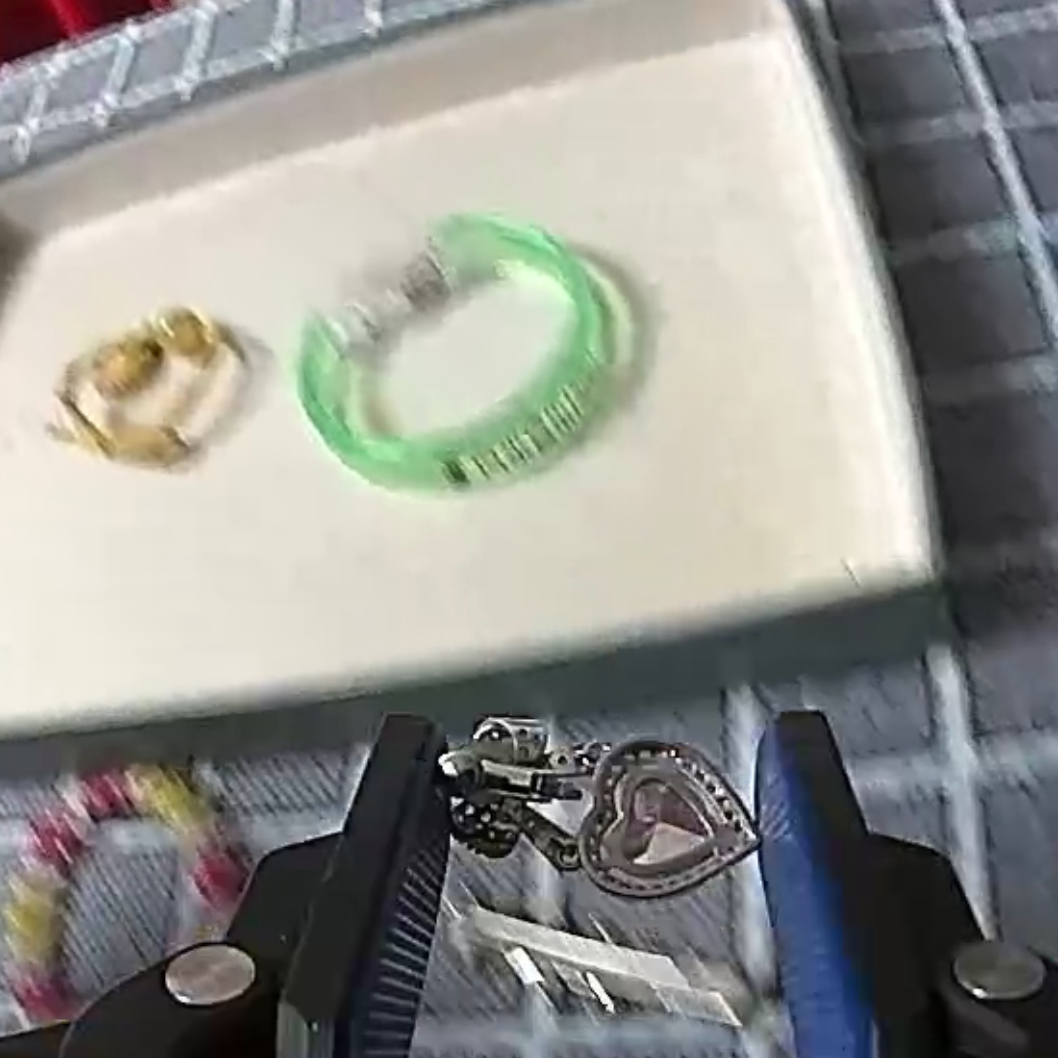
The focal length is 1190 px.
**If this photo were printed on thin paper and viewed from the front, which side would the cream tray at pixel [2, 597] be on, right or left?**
Left

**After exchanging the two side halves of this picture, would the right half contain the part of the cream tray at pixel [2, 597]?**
Yes

